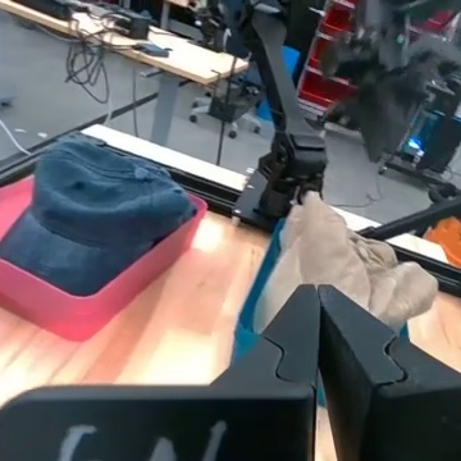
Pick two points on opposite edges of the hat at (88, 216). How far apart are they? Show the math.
Actual span ≈ 13.7 cm
Edge pixels: (33, 189), (150, 248)
Apparent span = sqrt((150 - 33)^2 + (248 - 189)^2) = 131 px
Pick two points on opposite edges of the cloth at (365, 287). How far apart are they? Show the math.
Actual span ≈ 17.8 cm
Edge pixels: (280, 260), (428, 308)
Apparent span = sqrt((428 - 280)^2 + (308 - 260)^2) = 156 px
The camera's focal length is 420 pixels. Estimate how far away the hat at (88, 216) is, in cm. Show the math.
Distance from the camera = focal length * actual span / apparent span = 420 * 13.7 / 131 = 43.9 cm
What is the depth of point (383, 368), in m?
0.06
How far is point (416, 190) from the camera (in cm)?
372.4
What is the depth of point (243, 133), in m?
3.72
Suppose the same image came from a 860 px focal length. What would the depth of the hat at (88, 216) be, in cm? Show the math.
Distance from the camera = focal length * actual span / apparent span = 860 * 13.7 / 131 = 89.9 cm
